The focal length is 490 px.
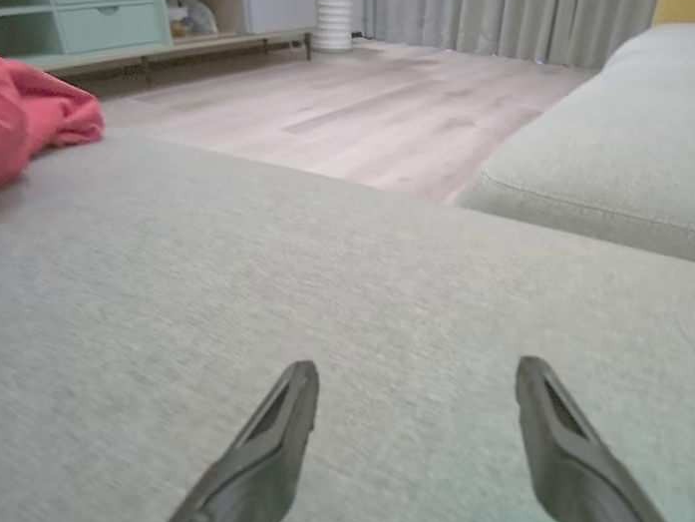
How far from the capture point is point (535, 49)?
3243mm

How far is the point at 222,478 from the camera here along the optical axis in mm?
76

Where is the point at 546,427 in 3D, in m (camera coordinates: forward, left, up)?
(0.077, -0.033, -0.028)

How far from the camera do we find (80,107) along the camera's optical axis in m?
0.422

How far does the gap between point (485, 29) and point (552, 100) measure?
1.337 meters

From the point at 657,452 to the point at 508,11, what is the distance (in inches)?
144.18

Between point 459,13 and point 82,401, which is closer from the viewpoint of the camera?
point 82,401

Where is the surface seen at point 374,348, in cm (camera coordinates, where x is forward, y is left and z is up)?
(16.2, -0.9, -2.9)

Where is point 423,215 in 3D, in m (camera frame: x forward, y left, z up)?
(0.278, -0.043, 0.025)

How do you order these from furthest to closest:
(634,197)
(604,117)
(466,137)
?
(466,137) > (604,117) > (634,197)

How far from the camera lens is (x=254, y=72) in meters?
2.637

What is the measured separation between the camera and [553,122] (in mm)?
564

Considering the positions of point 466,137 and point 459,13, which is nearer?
point 466,137

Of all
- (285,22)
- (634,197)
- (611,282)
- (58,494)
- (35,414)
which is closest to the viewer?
(58,494)

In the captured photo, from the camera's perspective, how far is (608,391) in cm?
14.0

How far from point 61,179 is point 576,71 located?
3318 mm

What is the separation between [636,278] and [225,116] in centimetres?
189.1

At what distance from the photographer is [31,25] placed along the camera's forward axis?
1.959 metres

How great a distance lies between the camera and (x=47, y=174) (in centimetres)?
32.7

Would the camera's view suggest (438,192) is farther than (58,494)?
Yes

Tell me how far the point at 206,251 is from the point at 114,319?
0.186 ft

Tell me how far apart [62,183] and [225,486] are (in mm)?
286

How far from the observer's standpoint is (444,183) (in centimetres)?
136.9
